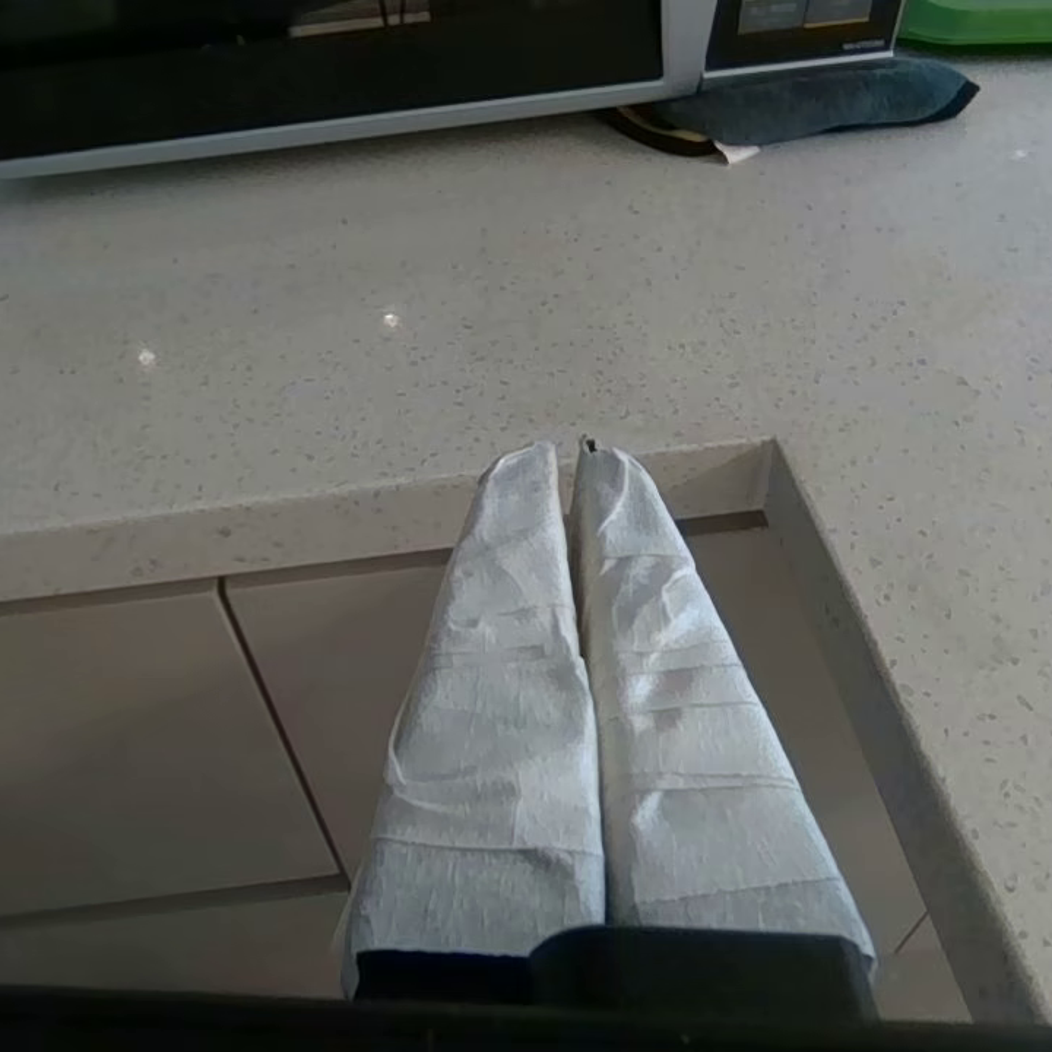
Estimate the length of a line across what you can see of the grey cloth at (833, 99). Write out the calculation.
True size: about 16.5 cm
Edges: (669, 122), (968, 81)
Apparent size = sqrt((968 - 669)^2 + (122 - 81)^2) = 302 px
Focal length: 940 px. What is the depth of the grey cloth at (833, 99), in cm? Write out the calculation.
Depth = focal length * true size / apparent size = 940 * 16.5 / 302 = 51.4 cm
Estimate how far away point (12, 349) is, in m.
0.41
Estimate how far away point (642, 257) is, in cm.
43.0
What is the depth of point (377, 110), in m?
0.47
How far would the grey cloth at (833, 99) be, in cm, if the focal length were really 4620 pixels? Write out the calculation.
Depth = focal length * true size / apparent size = 4620 * 16.5 / 302 = 252.4 cm
